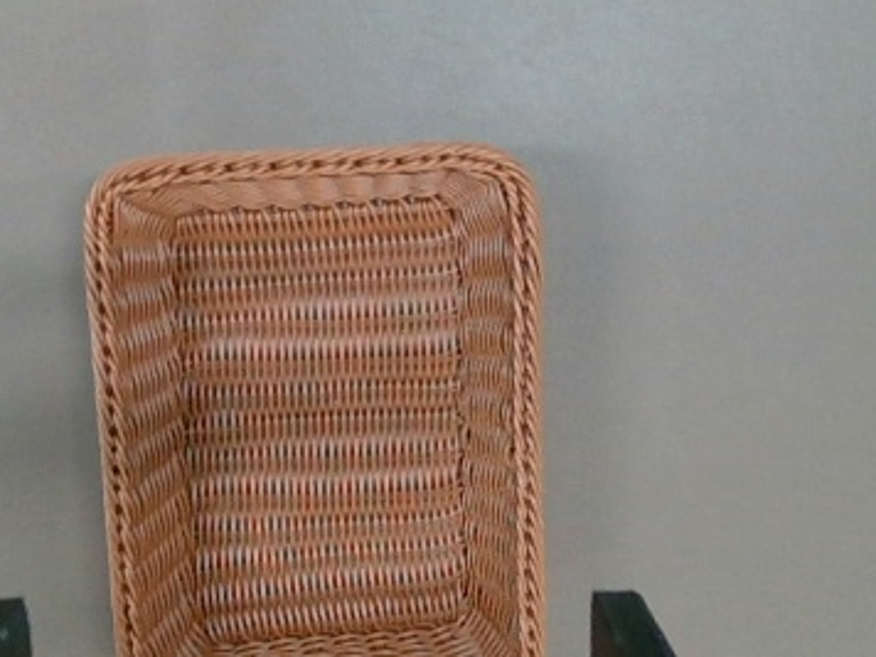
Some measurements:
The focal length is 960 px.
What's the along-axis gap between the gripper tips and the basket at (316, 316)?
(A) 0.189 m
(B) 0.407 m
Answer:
B
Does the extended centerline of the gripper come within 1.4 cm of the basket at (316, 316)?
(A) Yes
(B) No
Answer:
B
